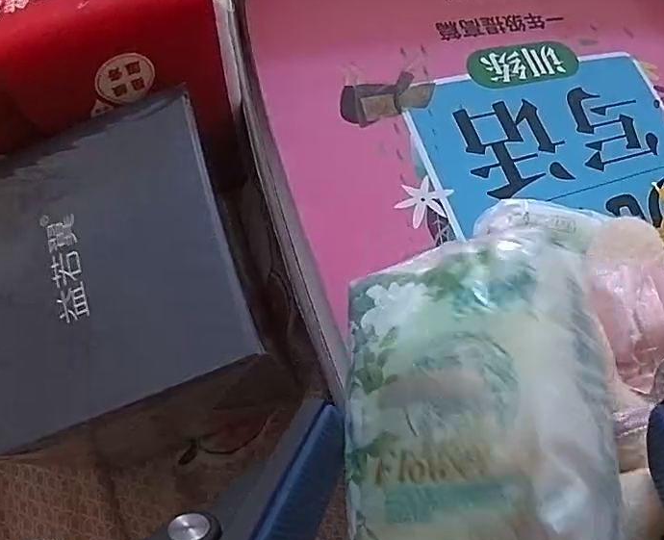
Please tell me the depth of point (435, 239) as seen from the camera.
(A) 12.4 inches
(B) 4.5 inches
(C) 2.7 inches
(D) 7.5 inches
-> D
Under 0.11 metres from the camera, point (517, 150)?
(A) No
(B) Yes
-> A
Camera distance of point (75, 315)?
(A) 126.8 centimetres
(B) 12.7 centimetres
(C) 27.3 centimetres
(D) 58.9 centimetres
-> B
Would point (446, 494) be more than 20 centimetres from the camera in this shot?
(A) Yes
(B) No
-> B
